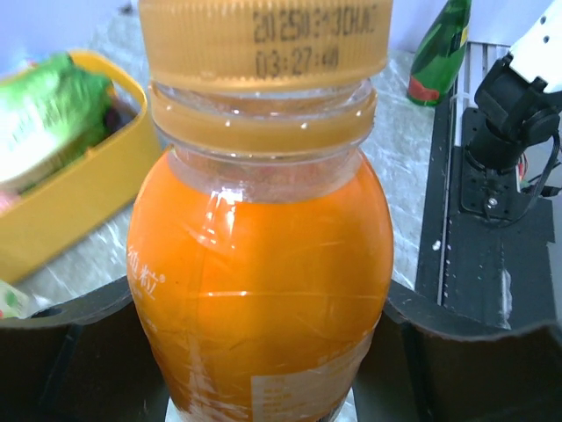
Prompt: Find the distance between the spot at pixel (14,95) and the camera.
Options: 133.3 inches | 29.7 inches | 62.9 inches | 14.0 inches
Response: 14.0 inches

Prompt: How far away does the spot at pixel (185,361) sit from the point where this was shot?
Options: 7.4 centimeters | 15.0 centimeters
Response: 7.4 centimeters

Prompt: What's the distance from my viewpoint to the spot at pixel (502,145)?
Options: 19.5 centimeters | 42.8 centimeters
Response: 42.8 centimeters

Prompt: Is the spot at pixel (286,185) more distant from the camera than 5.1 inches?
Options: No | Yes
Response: No

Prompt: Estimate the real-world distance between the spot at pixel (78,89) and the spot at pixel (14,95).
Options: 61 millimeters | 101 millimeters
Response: 61 millimeters

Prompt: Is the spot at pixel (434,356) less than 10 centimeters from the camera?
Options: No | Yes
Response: Yes

